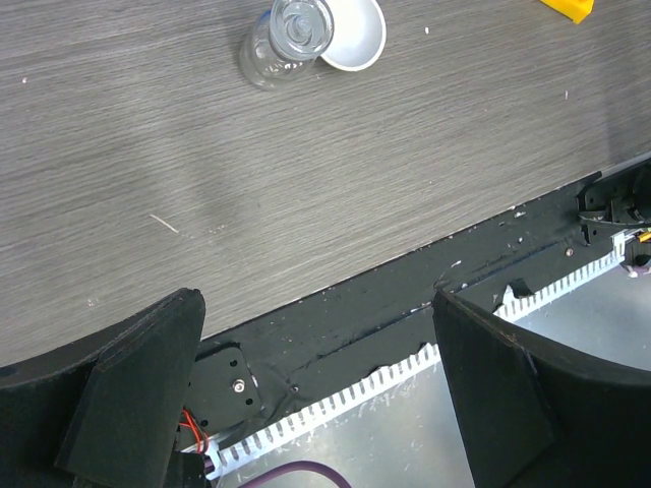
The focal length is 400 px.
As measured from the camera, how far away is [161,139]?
0.29 m

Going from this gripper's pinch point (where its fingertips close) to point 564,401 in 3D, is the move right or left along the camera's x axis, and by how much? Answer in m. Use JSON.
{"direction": "right", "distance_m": 0.045}

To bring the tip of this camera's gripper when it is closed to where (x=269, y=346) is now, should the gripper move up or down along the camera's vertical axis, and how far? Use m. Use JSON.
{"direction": "down", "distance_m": 0.070}

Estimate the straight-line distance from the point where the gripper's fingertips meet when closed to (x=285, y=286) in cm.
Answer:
20.2

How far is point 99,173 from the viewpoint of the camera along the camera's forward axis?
0.28 m

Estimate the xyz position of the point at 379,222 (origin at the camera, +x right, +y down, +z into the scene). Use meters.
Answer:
(0.049, -0.022, 0.371)

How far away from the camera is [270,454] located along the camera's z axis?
37.1 cm

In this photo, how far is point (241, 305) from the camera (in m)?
0.34

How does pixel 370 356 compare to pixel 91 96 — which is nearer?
pixel 91 96

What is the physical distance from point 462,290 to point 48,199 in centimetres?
37.3

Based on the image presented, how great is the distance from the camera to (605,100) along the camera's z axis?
1.474 feet

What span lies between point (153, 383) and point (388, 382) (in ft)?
1.10

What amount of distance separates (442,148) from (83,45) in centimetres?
30.1

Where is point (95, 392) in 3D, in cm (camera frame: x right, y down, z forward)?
(-4.5, 2.9, 7.7)

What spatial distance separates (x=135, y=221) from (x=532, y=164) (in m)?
0.39

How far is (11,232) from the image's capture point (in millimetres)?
268

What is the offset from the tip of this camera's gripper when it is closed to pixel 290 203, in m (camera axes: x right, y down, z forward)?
(-0.027, -0.054, 0.187)

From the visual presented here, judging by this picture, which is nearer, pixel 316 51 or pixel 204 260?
pixel 316 51

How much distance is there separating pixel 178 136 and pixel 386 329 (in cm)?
25.4

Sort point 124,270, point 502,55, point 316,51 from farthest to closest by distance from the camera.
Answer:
1. point 502,55
2. point 124,270
3. point 316,51

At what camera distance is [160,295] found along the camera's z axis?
311 mm

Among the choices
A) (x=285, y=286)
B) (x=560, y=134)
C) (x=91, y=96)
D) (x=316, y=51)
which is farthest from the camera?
(x=560, y=134)

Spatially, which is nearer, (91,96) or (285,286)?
(91,96)

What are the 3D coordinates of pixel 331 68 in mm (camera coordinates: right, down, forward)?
(4, -146, 328)

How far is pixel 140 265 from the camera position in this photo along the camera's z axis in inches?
11.89

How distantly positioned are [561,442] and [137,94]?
30.9cm

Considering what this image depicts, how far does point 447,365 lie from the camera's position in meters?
0.13
